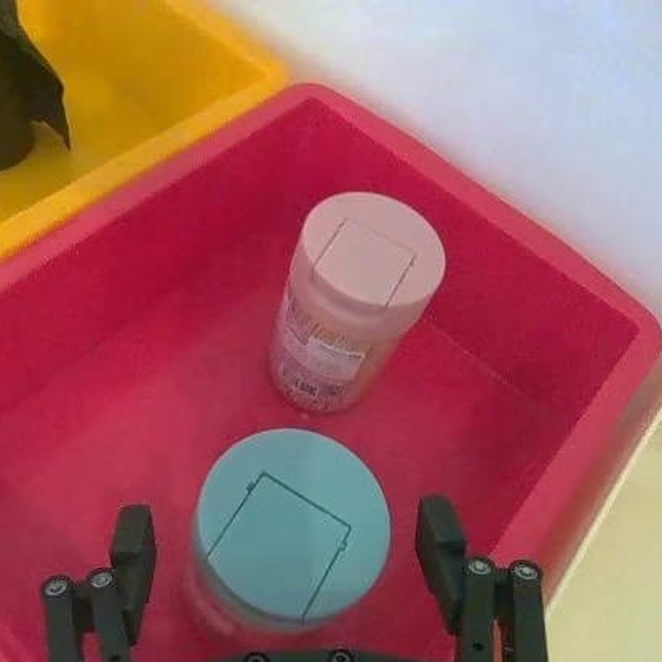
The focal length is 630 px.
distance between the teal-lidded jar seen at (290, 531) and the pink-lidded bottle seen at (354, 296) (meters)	0.081
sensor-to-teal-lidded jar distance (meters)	0.155
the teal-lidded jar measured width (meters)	0.050
